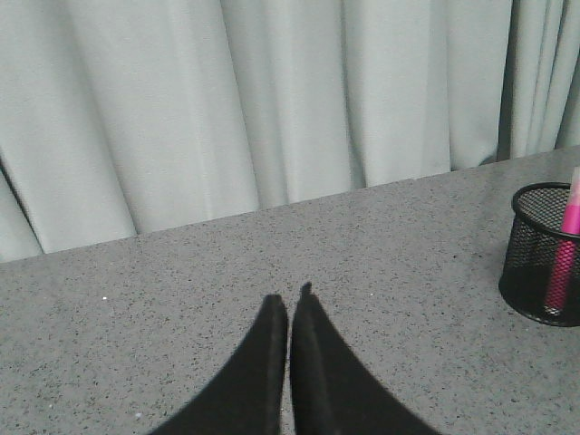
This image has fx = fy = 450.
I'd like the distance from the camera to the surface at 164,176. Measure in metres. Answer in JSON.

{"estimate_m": 0.548}

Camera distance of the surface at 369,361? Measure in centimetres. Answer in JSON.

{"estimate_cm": 37.0}

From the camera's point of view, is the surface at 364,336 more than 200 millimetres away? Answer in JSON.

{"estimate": true}

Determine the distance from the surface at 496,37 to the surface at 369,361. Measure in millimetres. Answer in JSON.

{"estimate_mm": 461}

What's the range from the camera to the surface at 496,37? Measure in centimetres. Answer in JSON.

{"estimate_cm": 59.4}

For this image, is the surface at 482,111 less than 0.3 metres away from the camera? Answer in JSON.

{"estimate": false}

